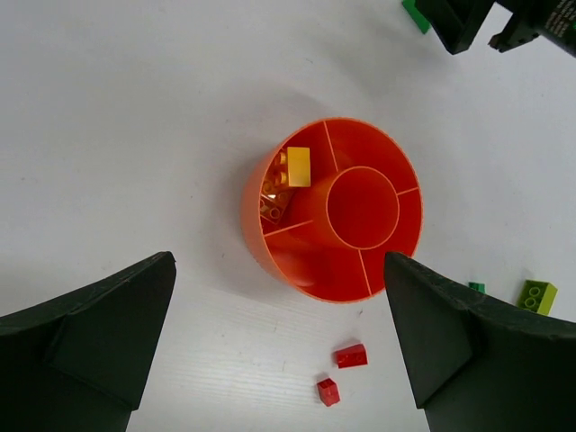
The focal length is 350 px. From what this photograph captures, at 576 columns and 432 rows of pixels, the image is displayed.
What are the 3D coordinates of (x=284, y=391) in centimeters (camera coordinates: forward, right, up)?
(35.7, -0.6, -17.4)

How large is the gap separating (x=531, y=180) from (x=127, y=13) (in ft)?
1.743

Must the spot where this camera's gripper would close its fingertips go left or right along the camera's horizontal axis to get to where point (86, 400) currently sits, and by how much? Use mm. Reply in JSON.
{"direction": "left", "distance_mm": 45}

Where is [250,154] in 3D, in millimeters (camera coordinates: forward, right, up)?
(351, -40, 66)

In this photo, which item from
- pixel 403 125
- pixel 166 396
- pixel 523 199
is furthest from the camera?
pixel 523 199

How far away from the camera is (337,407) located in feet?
1.236

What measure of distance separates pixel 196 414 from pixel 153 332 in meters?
0.245

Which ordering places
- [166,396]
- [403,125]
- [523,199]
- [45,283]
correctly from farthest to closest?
[523,199] → [403,125] → [166,396] → [45,283]

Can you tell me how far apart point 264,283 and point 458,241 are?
10.07 inches

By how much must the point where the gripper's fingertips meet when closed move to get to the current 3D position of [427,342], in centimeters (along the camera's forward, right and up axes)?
(-4.6, 4.6, -2.0)

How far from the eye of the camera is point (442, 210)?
1.418 feet

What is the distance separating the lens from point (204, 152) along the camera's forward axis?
33.5cm

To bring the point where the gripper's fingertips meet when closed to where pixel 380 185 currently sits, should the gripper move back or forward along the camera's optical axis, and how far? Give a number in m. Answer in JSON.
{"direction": "forward", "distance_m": 0.123}

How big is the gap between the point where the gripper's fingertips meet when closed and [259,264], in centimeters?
17.2

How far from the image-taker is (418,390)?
11.2 centimetres

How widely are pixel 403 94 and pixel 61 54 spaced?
0.350 metres

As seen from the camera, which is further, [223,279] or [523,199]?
[523,199]

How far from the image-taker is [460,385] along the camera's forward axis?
0.084m

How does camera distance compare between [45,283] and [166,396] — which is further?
[166,396]

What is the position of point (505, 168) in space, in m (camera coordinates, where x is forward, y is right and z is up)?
(0.471, 0.290, 0.071)

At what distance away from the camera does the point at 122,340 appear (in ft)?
0.346

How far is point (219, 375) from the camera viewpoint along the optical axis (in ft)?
1.098

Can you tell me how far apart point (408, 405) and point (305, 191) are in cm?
29.6

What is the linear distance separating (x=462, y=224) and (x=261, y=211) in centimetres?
27.6

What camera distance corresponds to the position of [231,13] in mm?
347

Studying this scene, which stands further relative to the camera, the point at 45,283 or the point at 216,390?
the point at 216,390

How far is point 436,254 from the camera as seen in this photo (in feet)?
1.404
